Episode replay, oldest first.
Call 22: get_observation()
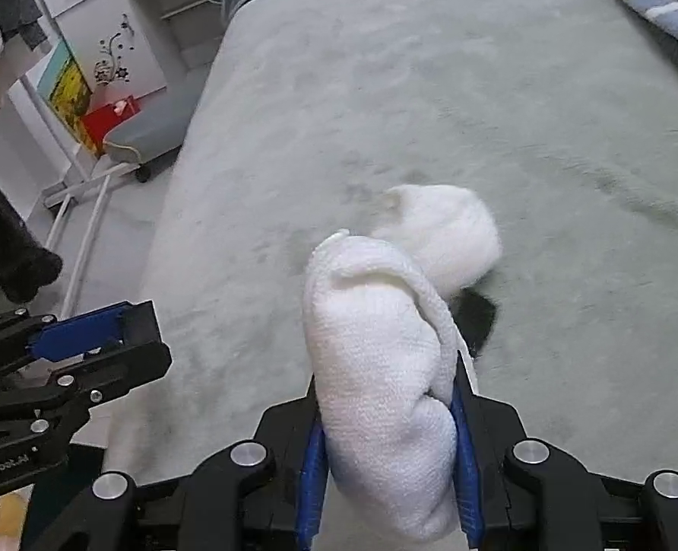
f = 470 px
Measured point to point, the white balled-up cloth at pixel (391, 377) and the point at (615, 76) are 38.9 centimeters apart.
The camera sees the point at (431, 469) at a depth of 8.2 centimeters.
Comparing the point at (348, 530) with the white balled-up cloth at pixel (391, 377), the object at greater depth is the point at (348, 530).
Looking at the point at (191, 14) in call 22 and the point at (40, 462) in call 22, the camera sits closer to the point at (40, 462) in call 22.
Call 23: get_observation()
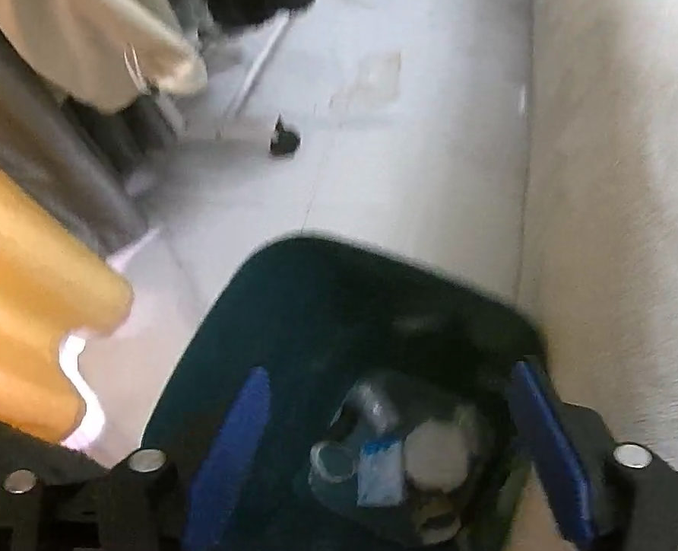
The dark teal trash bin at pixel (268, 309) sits 35.0 centimeters from the camera.
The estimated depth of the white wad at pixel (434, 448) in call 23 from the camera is 44.7 centimeters.
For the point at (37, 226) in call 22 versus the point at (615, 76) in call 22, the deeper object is the point at (37, 226) in call 22.
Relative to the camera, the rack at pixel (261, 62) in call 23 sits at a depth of 81.2 centimeters.
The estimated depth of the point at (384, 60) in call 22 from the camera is 43.6 centimeters.
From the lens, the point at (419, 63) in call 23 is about 76.5 centimeters away.
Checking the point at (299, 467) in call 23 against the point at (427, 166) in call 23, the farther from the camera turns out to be the point at (427, 166) in call 23.
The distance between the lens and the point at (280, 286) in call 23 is 34.5 centimeters.
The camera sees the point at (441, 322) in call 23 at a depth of 33.6 centimeters.
